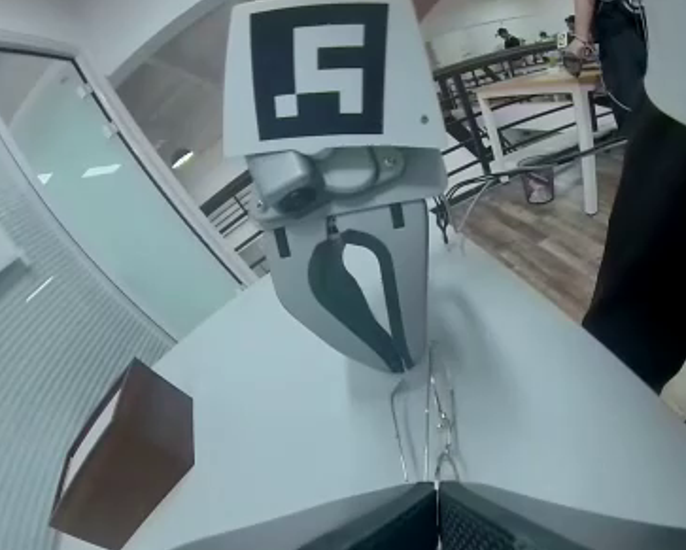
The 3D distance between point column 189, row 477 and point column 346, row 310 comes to 26.3 centimetres.
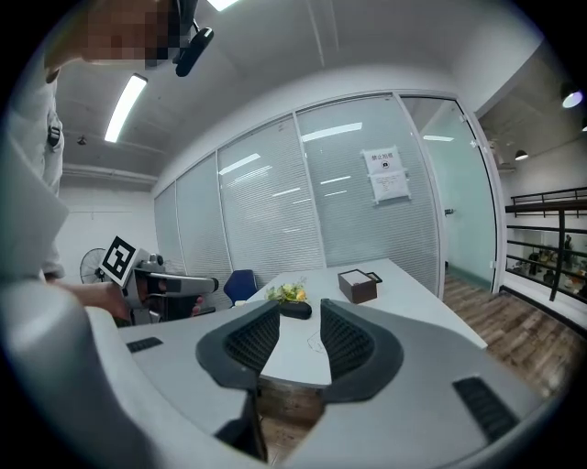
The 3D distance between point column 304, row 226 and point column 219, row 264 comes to 124.8 centimetres.
